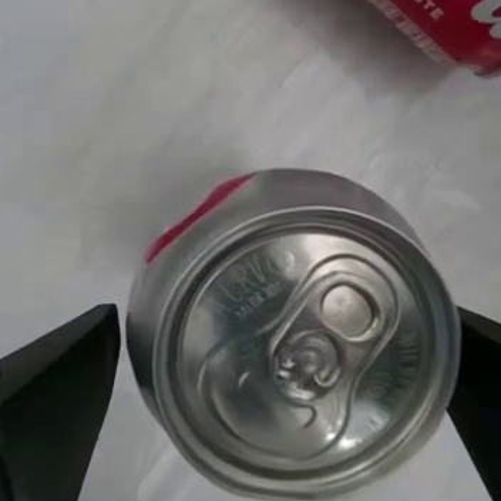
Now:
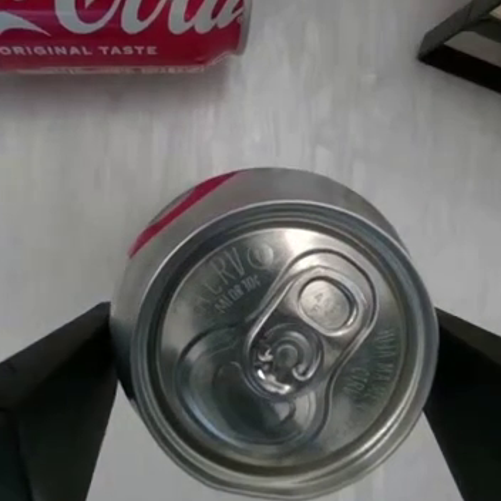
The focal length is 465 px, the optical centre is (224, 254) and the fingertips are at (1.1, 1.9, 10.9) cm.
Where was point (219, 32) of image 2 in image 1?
out of view
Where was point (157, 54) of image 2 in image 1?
[434, 21]
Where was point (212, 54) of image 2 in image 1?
[470, 59]
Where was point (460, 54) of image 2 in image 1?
out of view
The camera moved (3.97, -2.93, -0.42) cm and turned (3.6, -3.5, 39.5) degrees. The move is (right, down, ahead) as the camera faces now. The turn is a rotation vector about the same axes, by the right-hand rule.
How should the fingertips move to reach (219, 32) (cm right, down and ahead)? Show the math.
Match in image 1: out of view, so can't triangulate
Estimated depth: about 15.5 cm
Right of the camera = (x - centre x) * depth / focal length = (219 - 224) * 15.5 / 465 = -0.2 cm
Down from the camera = (y - centre y) * depth / focal length = (32 - 254) * 15.5 / 465 = -7.4 cm
From the fingertips = (right, down, depth) - fingertips = (-0.2, -7.4, 15.5) - (1.1, 1.9, 10.9) = (-1.3, -9.3, 4.6) cm
Between the fingers? no
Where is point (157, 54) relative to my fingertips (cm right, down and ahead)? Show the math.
Match in image 1: (434, 21)
Lens distortion: small
Without the rotation = (434, 21) rotated by (-3.6, 3.5, -39.5) degrees = (273, -36)
Disparity in x = 273 - 157 = 116 px
Pixels from centre = 273 - 224 = 49 px
Depth = (focal length * move right - pixels from centre * move ahead) / disparity = (465 * 3.97 - 49 * (-0.42)) / 116 = (1846.05 - (-20.58)) / 116 = 1866.63 / 116 = 16.1 cm
Right of the camera = (x - centre x) * depth / focal length = (157 - 224) * 16.1 / 465 = -2.3 cm
Down from the camera = (y - centre y) * depth / focal length = (54 - 254) * 16.1 / 465 = -6.9 cm
From the fingertips = (right, down, depth) - fingertips = (-2.3, -6.9, 16.1) - (1.1, 1.9, 10.9) = (-3.4, -8.8, 5.2) cm
Between the fingers? no
